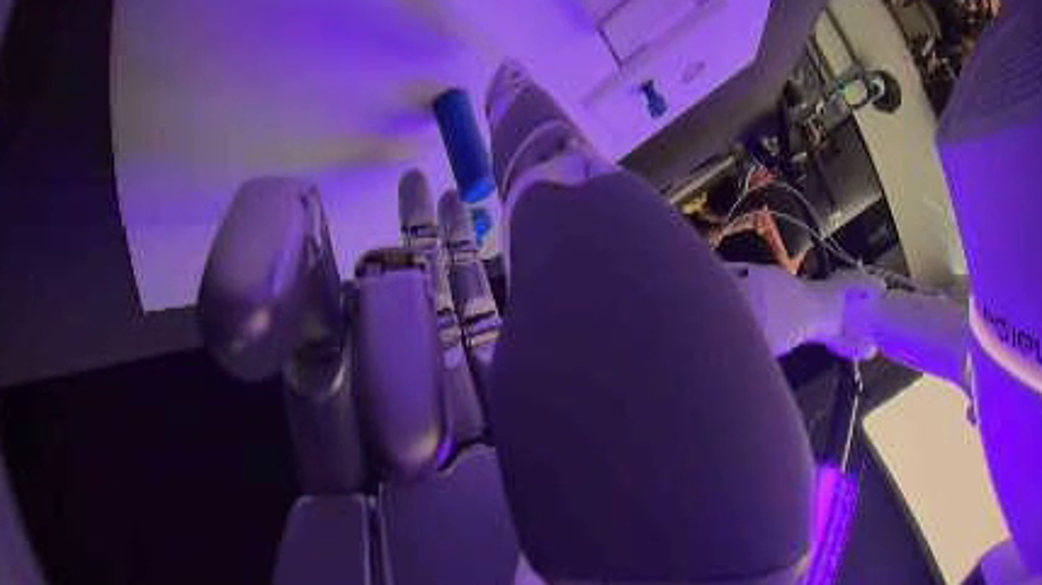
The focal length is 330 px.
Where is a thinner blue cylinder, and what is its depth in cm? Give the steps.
Location: (467, 151)
Edges: (447, 90), (482, 201)
Size in pixels = √((482 - 447)² + (201 - 90)²) = 116 px
Physical size ≈ 4.2 cm
Depth = focal length × physical size / size in pixels = 330 × 4.2 / 116 = 11.9 cm
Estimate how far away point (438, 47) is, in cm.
11.7
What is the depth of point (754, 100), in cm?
42.2
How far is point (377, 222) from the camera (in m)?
0.201
